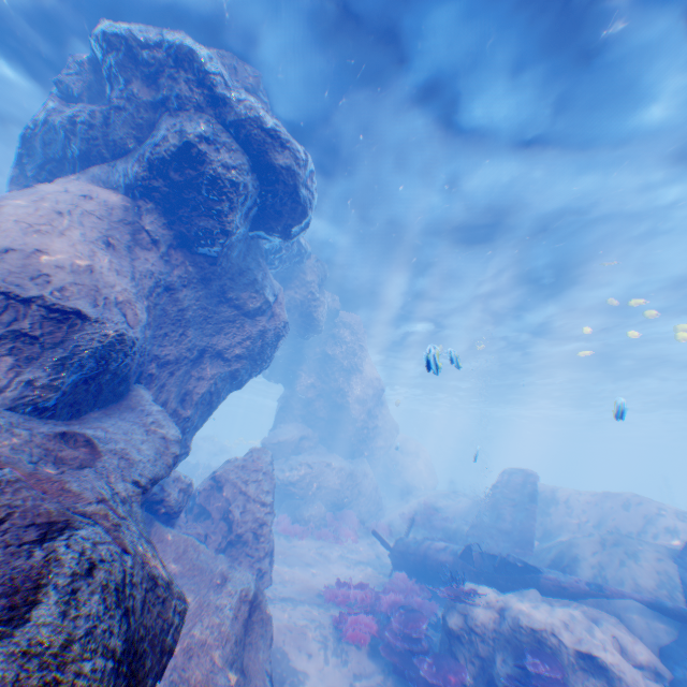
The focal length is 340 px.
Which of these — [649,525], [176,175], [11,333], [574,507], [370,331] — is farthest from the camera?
[370,331]

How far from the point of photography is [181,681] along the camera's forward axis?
4555 millimetres

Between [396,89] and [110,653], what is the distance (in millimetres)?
11342

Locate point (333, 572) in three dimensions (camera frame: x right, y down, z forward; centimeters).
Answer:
(-39, 877, 1314)

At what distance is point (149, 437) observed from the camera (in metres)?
5.42

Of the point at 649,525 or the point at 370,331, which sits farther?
the point at 370,331

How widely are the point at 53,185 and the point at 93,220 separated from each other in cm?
166

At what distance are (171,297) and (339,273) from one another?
11.5m

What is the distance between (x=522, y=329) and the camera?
2262 centimetres

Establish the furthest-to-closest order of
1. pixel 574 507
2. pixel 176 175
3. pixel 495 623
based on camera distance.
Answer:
1. pixel 574 507
2. pixel 495 623
3. pixel 176 175

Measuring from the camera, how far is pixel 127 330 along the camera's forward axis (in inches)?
211

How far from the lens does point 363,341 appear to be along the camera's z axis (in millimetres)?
22359

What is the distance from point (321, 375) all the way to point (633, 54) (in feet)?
61.3

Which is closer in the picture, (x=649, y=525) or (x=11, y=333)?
(x=11, y=333)

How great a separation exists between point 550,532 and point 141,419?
16.4m

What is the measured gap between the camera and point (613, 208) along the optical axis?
1216cm

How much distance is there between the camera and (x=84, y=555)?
1.93 m

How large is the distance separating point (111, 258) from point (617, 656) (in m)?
12.1

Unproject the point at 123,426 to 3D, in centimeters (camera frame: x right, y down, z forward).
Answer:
(-334, 127, 523)

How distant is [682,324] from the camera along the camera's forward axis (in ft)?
51.0

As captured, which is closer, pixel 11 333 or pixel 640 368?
pixel 11 333

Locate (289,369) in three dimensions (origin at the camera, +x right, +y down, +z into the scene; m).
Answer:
(-3.66, 1.78, 23.22)

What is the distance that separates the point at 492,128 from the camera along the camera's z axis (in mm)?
9805
